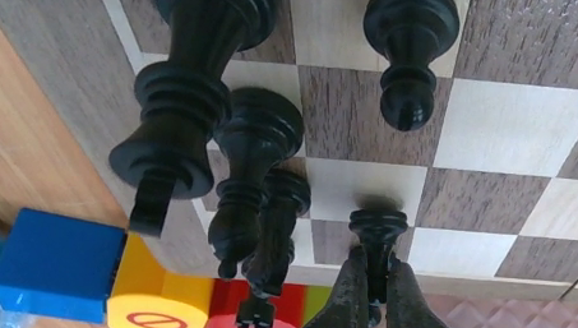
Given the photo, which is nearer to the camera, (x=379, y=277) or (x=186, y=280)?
(x=379, y=277)

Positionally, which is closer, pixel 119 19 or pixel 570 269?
pixel 119 19

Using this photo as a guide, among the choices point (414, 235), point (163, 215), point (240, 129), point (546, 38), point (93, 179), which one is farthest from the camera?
point (93, 179)

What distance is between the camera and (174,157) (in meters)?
0.072

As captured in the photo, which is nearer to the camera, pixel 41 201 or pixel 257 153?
pixel 257 153

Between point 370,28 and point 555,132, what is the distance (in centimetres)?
5.0

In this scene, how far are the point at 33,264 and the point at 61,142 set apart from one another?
60 mm

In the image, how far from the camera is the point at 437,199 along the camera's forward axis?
0.459 ft

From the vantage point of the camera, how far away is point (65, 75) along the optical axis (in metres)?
0.122

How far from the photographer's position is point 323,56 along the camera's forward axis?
0.105 meters

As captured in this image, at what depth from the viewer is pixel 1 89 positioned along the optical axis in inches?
6.72

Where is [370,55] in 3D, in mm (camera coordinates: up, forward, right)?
(20, 103, 15)

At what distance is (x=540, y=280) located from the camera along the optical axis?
173 millimetres

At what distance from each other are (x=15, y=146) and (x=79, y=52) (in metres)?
0.094

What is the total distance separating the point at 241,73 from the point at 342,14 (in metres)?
0.026

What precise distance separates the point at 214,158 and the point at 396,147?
0.045 meters

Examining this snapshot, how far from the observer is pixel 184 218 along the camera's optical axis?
0.169 m

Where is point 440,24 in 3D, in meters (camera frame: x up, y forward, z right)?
(0.022, 0.086, 0.024)

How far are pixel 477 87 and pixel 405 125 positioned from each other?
3.1 cm

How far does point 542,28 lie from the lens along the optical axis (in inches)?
3.55

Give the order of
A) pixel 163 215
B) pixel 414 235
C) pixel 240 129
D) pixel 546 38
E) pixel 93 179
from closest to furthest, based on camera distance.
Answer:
1. pixel 163 215
2. pixel 546 38
3. pixel 240 129
4. pixel 414 235
5. pixel 93 179

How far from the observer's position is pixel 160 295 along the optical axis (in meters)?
0.211

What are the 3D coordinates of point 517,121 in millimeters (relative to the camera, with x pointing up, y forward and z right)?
(9, 110, 48)
